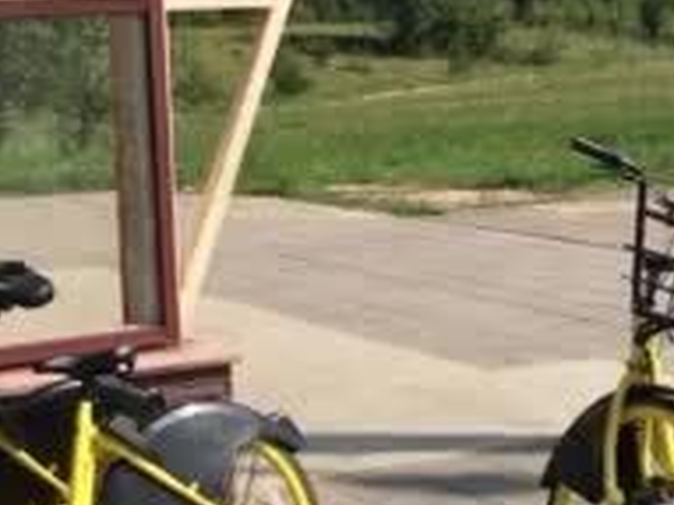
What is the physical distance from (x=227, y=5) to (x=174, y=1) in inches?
11.5

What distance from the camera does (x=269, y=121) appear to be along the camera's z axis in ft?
107

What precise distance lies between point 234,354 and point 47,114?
896mm

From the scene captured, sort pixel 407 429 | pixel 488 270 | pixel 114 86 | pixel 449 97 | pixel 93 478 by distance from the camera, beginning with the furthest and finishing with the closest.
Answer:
pixel 449 97, pixel 488 270, pixel 407 429, pixel 114 86, pixel 93 478

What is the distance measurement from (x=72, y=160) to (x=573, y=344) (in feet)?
13.2

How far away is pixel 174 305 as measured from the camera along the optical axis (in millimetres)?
6162

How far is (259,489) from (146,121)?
4.01 ft

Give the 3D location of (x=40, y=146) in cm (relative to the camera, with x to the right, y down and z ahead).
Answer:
(-89, -32, 628)

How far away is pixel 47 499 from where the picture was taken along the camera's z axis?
17.0 ft

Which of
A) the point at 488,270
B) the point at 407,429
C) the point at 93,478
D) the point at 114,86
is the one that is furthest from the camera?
the point at 488,270

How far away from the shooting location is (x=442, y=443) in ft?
25.3

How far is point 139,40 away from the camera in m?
6.05

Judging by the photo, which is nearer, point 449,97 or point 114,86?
point 114,86

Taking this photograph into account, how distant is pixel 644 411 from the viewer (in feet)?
17.7

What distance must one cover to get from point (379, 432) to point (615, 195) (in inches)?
324

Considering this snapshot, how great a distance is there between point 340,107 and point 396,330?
28647 mm

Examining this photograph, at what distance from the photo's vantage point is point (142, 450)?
5.18m

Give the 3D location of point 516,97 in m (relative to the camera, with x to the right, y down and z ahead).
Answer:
(3.05, -2.63, 35.11)

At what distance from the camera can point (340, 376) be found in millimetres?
9058

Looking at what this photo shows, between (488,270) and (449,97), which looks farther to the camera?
(449,97)

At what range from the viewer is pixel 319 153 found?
21.8m

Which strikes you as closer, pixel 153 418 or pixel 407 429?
pixel 153 418

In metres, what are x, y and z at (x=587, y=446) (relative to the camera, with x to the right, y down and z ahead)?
(0.67, 0.52, 5.47)
